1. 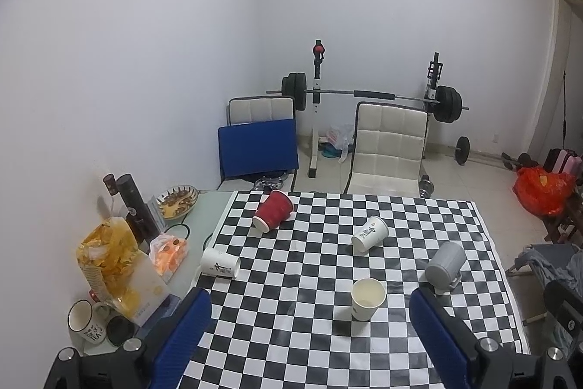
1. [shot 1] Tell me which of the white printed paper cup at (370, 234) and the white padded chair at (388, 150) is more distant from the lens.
The white padded chair
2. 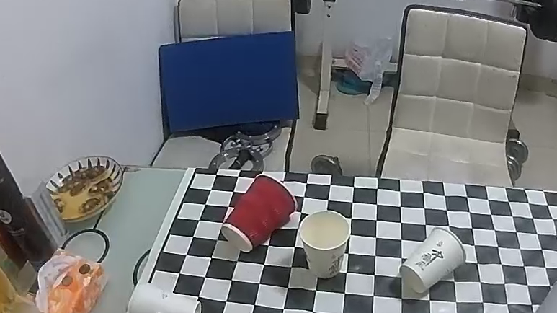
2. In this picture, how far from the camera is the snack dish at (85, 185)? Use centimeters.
81.7 cm
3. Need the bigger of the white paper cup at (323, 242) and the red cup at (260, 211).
The red cup
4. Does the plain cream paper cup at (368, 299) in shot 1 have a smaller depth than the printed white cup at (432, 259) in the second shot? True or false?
True
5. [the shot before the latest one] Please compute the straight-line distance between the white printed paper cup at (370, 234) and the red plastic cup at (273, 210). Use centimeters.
27.5 cm
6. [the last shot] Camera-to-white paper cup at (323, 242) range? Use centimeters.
65.7 cm
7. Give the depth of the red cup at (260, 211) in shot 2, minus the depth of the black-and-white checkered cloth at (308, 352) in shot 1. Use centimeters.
21.0 cm
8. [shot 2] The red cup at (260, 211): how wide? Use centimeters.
7.9 cm
